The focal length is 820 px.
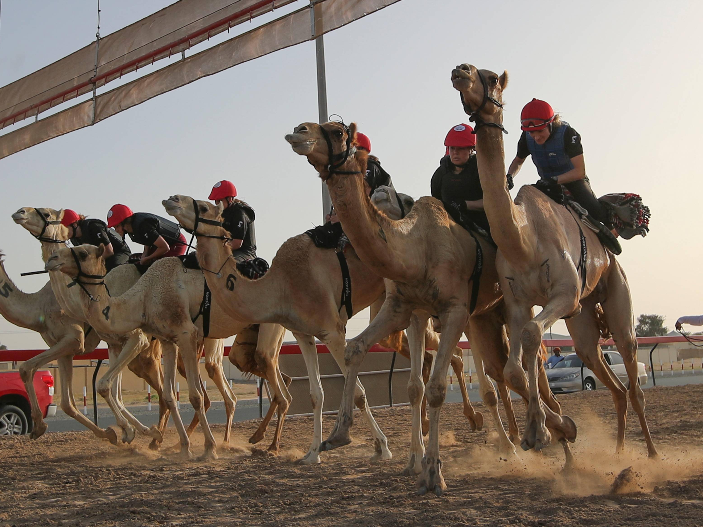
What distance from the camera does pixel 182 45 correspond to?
1302 cm

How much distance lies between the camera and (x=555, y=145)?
25.9 ft

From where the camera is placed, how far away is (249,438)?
1153 centimetres

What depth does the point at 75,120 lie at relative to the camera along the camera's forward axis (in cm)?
1485

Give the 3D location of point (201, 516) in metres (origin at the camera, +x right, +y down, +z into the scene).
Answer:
(-1.04, 1.75, 5.65)

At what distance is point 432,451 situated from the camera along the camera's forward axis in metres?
6.15

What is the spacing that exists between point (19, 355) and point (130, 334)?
3323 millimetres

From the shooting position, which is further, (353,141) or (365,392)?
(365,392)

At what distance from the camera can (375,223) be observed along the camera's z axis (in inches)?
240

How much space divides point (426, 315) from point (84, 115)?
9912mm

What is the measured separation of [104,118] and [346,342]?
347 inches

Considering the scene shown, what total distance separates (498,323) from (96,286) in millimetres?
4559

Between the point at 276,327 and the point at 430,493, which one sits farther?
the point at 276,327

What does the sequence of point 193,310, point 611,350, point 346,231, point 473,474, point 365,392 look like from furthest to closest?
1. point 611,350
2. point 365,392
3. point 193,310
4. point 473,474
5. point 346,231

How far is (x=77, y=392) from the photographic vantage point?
1326 inches

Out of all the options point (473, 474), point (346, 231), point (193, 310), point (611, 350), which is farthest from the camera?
point (611, 350)

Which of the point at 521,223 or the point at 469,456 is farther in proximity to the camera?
the point at 469,456

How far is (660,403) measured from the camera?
51.0ft

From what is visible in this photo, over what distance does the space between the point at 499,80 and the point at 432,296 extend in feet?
5.74

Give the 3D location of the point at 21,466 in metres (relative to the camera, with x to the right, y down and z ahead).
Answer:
(-3.67, 2.25, 9.06)

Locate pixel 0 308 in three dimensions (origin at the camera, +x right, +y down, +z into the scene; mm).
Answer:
(-4554, 577, 10560)

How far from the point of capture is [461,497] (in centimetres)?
598

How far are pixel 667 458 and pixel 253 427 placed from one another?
7.89 metres
